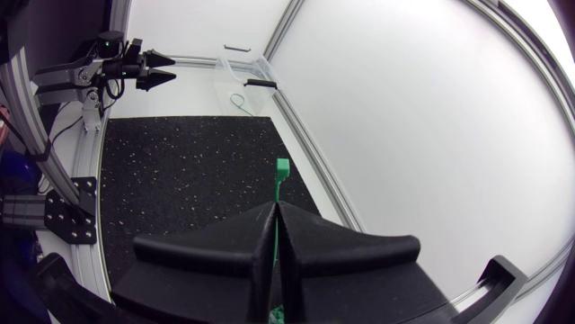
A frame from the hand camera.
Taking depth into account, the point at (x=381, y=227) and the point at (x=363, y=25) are 25.4 inches apart.
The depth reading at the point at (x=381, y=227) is 21.6 inches.
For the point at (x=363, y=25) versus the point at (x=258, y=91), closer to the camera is the point at (x=363, y=25).
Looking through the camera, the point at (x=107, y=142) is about 16.3 inches away.
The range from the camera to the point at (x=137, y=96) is 22.5 inches.
